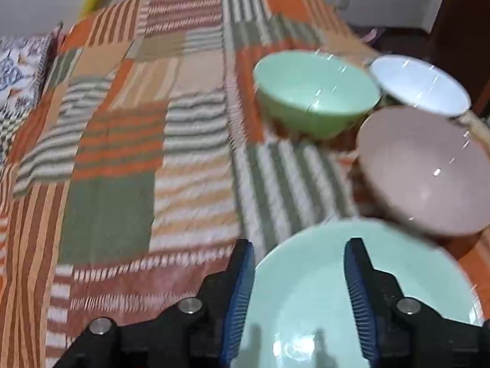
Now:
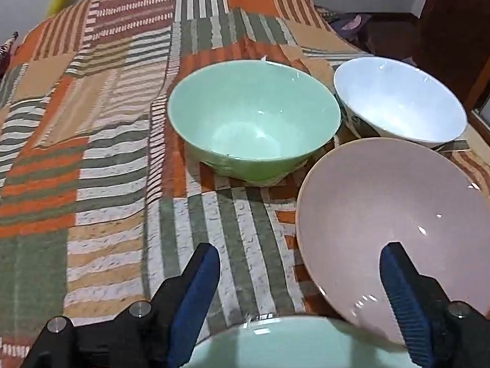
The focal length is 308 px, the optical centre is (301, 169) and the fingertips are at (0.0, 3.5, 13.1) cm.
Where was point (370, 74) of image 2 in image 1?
[396, 68]
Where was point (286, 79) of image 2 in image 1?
[335, 67]
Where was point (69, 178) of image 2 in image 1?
[153, 132]
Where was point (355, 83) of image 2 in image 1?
[384, 74]
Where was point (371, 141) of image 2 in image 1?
[402, 109]
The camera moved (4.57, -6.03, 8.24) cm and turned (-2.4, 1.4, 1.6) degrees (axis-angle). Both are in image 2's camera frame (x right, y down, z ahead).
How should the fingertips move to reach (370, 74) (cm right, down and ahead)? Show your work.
Same point in image 1: (396, 68)
Lens distortion: too large to triangulate
Depth by eye ≈ 33.4 cm
Right of the camera ≈ 7.8 cm
Down from the camera ≈ -10.8 cm
Offset = (right, down, depth) − fingertips = (7.8, -10.8, 33.4) − (0.0, 3.5, 13.1) = (7.8, -14.3, 20.3) cm
Would closing now pinch that exact spot? no
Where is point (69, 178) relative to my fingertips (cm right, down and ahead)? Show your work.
Same point in image 1: (153, 132)
Lens distortion: too large to triangulate
Depth by eye ≈ 23.8 cm
Right of the camera ≈ -22.6 cm
Down from the camera ≈ 0.8 cm
Offset = (right, down, depth) − fingertips = (-22.6, 0.8, 23.8) − (0.0, 3.5, 13.1) = (-22.6, -2.7, 10.7) cm
Would closing now pinch that exact spot? no
